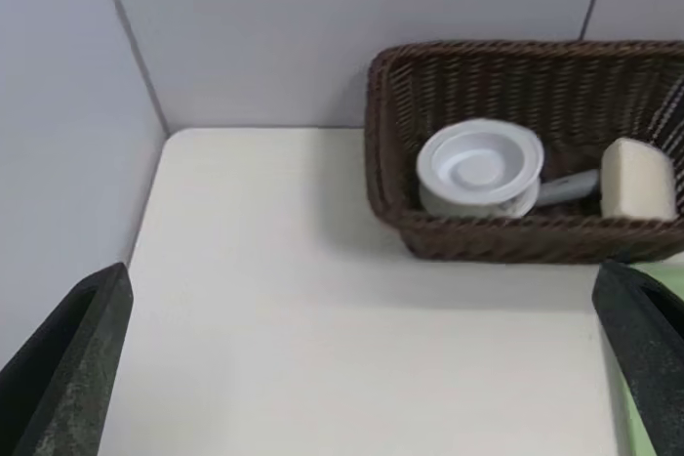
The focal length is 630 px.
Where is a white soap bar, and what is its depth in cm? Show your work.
Position in the image: (636, 168)
Edges: (600, 179), (673, 179)
Apparent size = 673 - 600 = 73 px
Physical size ≈ 5.8 cm
Distance from the camera = focal length × physical size / apparent size = 630 × 5.8 / 73 = 50.1 cm
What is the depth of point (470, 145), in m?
0.57
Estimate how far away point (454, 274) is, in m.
0.56
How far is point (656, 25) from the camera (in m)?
0.53
